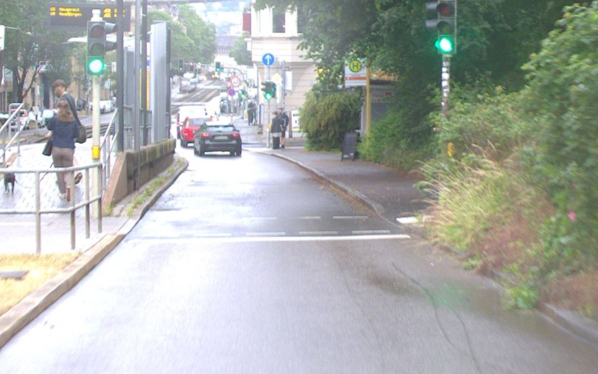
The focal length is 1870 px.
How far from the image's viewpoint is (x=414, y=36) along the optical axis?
43.8 m

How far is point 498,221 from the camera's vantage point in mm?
19676

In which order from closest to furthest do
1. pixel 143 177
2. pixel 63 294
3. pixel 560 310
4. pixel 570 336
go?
pixel 570 336
pixel 560 310
pixel 63 294
pixel 143 177

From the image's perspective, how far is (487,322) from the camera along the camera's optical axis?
14.1 metres

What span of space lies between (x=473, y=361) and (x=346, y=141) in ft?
219

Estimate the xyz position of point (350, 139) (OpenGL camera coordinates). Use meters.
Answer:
(2.15, 1.99, -78.04)

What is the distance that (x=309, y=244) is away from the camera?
23837 millimetres

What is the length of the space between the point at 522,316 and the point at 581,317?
89 centimetres

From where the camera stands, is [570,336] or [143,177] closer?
[570,336]

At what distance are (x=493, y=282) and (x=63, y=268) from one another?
4297 millimetres

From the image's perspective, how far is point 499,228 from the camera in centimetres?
1943

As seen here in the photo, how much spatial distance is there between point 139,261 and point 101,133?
431 inches

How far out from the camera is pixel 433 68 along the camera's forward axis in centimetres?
4586

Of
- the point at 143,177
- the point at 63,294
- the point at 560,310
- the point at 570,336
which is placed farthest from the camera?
the point at 143,177

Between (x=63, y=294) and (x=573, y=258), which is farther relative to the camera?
(x=63, y=294)

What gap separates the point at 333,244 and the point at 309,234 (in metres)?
1.96

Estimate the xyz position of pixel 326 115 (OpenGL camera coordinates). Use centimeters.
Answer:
(118, 298, -7867)

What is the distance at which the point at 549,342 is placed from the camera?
14467 mm

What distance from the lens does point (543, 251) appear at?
1606 cm

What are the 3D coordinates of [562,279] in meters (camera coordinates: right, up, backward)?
(2.05, -0.71, -14.57)

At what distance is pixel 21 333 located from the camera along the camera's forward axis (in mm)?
12665

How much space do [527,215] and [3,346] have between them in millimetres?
8133
